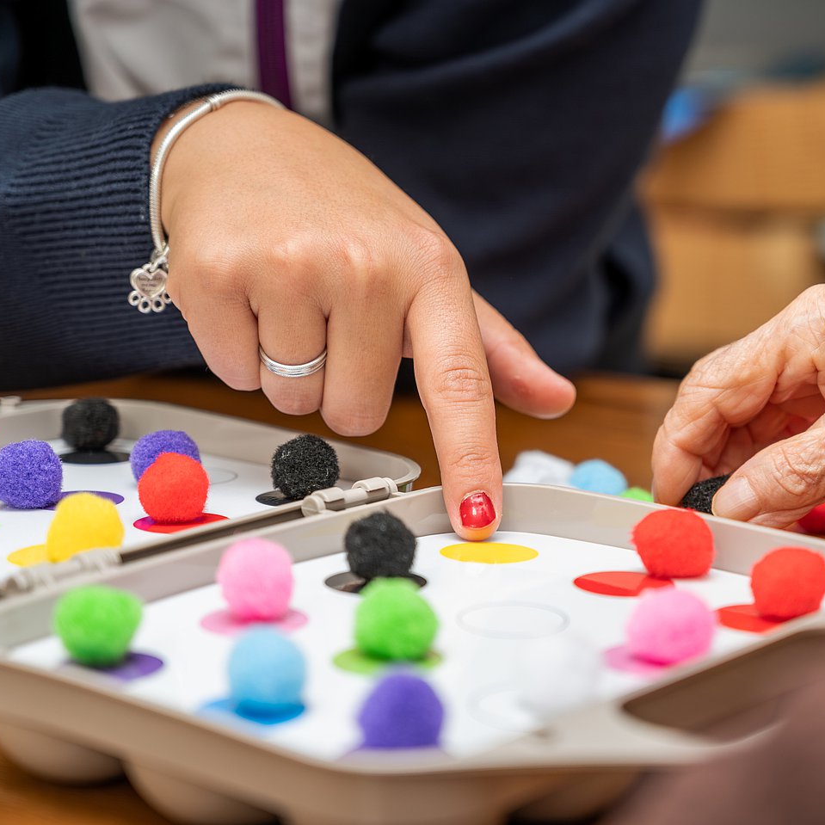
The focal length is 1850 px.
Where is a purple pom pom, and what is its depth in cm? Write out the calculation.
Pixel: (402, 714)
Endpoints: (360, 721), (444, 707)
Size in pixels = √((444 − 360)² + (721 − 707)²) = 85 px
Actual size ≈ 2.1 cm
Depth = focal length × actual size / size in pixels = 1850 × 2.1 / 85 = 45.7 cm
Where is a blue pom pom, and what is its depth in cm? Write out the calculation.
Pixel: (267, 673)
Endpoints: (261, 627), (270, 715)
Size in pixels = √((270 − 261)² + (715 − 627)²) = 88 px
Actual size ≈ 2.3 cm
Depth = focal length × actual size / size in pixels = 1850 × 2.3 / 88 = 48.4 cm
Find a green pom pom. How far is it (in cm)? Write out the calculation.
Pixel: (96, 624)
Endpoints: (54, 632), (143, 614)
Size in pixels = √((143 − 54)² + (632 − 614)²) = 91 px
Actual size ≈ 2.5 cm
Depth = focal length × actual size / size in pixels = 1850 × 2.5 / 91 = 50.8 cm
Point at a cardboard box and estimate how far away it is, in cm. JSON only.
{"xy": [793, 150], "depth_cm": 182.8}
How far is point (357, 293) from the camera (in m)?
0.70
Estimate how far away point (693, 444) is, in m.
0.74
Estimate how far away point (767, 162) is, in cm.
184.4
